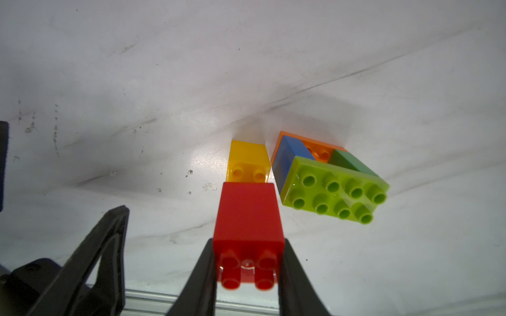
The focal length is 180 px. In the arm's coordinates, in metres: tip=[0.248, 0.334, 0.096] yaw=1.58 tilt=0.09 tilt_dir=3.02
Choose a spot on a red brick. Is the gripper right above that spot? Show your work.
Red brick: at (248, 213)
Where the gripper would land: (248, 252)
Error right in the picture ≈ -0.001 m
Error up in the picture ≈ 0.025 m
Picture right, in the arm's axes = (cos(yaw), sin(yaw)) = (cos(1.58), sin(1.58)) = (-0.009, 1.000)
Picture up, in the arm's axes = (-sin(yaw), cos(yaw)) = (-1.000, -0.009)
Move = error right × picture right + error up × picture up = -0.001 × (-0.009, 1.000) + 0.025 × (-1.000, -0.009) = (-0.025, -0.001) m
Target = tip + move = (0.248, 0.334) + (-0.025, -0.001) = (0.223, 0.333) m
Distance to move = √((-0.025)² + (-0.001)²) = 0.025 m
Lined up (within 0.02 m)? 0.025 ≥ 0.02, so no
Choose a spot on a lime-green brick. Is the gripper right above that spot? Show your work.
Lime-green brick: at (336, 188)
Where the gripper would land: (248, 252)
Error right in the picture ≈ 0.055 m
Error up in the picture ≈ 0.021 m
Picture right, in the arm's axes = (cos(yaw), sin(yaw)) = (cos(1.58), sin(1.58)) = (-0.009, 1.000)
Picture up, in the arm's axes = (-sin(yaw), cos(yaw)) = (-1.000, -0.009)
Move = error right × picture right + error up × picture up = 0.055 × (-0.009, 1.000) + 0.021 × (-1.000, -0.009) = (-0.021, 0.055) m
Target = tip + move = (0.248, 0.334) + (-0.021, 0.055) = (0.227, 0.389) m
Distance to move = √((-0.021)² + 0.055²) = 0.059 m
Lined up (within 0.02 m)? 0.059 ≥ 0.02, so no
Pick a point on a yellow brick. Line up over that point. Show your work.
Yellow brick: at (248, 161)
Where the gripper would land: (248, 252)
Error right in the picture ≈ 0.000 m
Error up in the picture ≈ 0.029 m
Picture right, in the arm's axes = (cos(yaw), sin(yaw)) = (cos(1.58), sin(1.58)) = (-0.009, 1.000)
Picture up, in the arm's axes = (-sin(yaw), cos(yaw)) = (-1.000, -0.009)
Move = error right × picture right + error up × picture up = 0.000 × (-0.009, 1.000) + 0.029 × (-1.000, -0.009) = (-0.029, 0.000) m
Target = tip + move = (0.248, 0.334) + (-0.029, 0.000) = (0.219, 0.334) m
Distance to move = √((-0.029)² + 0.000²) = 0.029 m
Lined up to begin with (within 0.02 m)? 0.029 ≥ 0.02, so no
